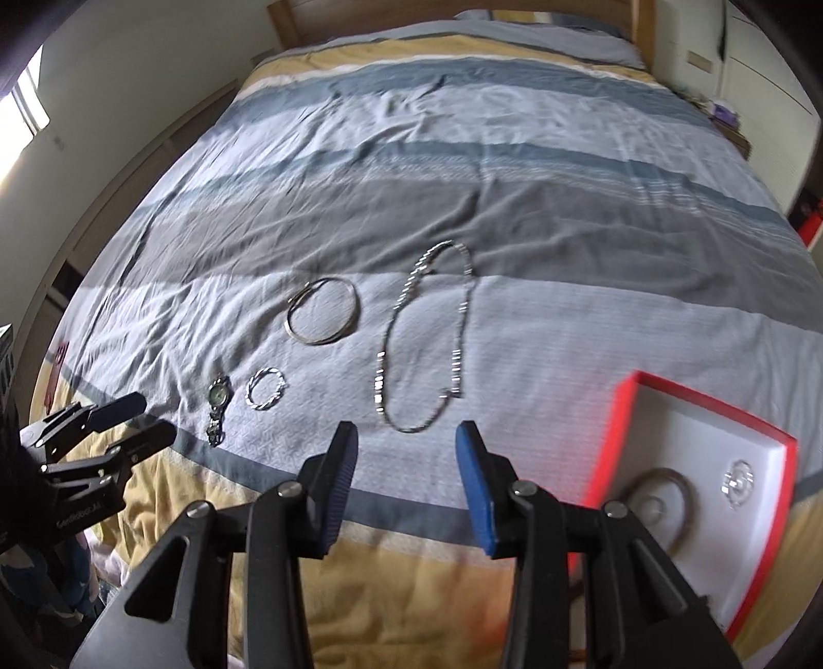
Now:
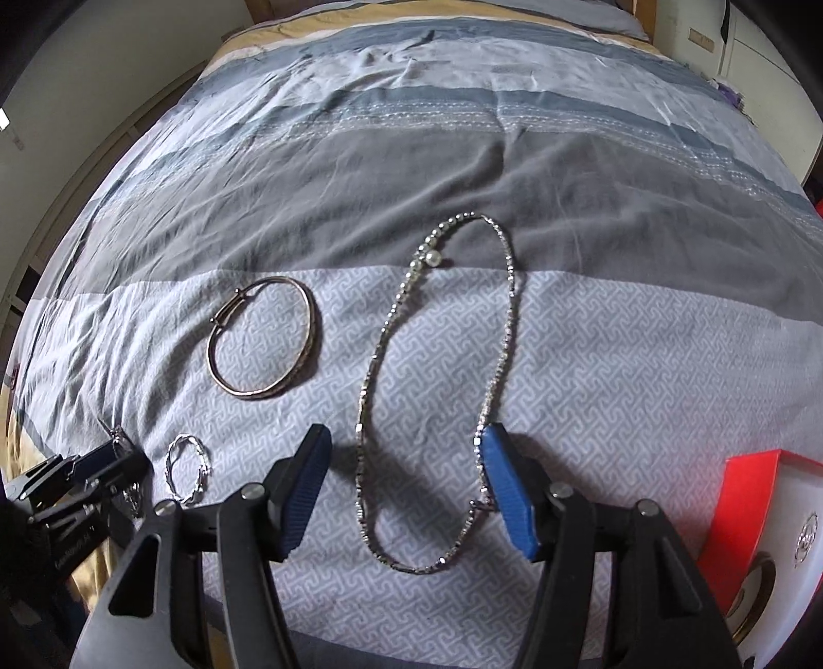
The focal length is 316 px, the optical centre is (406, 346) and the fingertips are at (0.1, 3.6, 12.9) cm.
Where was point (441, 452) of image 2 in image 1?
[425, 368]
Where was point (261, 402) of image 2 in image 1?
[323, 346]
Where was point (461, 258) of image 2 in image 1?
[442, 268]
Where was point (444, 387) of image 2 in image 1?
[427, 334]
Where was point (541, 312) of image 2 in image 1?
[484, 297]
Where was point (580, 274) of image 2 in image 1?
[512, 277]
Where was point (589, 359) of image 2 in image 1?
[510, 323]
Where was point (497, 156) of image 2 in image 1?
[473, 202]
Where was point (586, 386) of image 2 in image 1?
[508, 336]
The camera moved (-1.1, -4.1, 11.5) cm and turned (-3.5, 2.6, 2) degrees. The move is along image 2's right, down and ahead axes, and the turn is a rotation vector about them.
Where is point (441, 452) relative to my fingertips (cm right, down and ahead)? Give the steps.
Match in image 1: (425, 368)
Lens distortion: small
Corrected for the turn = (425, 368) rotated by (3.5, -2.6, -2) degrees = (411, 348)
Disparity in y = 348 - 452 = -104 px
Pixels from centre = 348 - 346 = 2 px
Depth = (focal length × move down - pixels from centre × move ahead) / disparity = (316 × (-4.1) - 2 × 11.5) / (-104) = (-1295.6 - 23) / (-104) = -1318.6 / (-104) = 12.7 cm
Right of the camera ≈ 1.5 cm
Down from the camera ≈ 4.4 cm
From the fingertips = (right, down, depth) - fingertips = (1.5, 4.4, 12.7) - (0.1, 3.6, 12.9) = (1.4, 0.8, -0.2) cm
Between the fingers? yes
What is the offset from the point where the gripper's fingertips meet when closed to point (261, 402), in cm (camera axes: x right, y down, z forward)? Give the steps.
Match in image 1: (323, 346)
Lens distortion: too large to triangulate
Estimated depth ≈ 13.8 cm
Right of the camera ≈ -6.9 cm
Down from the camera ≈ 2.7 cm
From the fingertips = (right, down, depth) - fingertips = (-6.9, 2.7, 13.8) - (0.1, 3.6, 12.9) = (-7.0, -0.9, 0.9) cm
Between the fingers? no
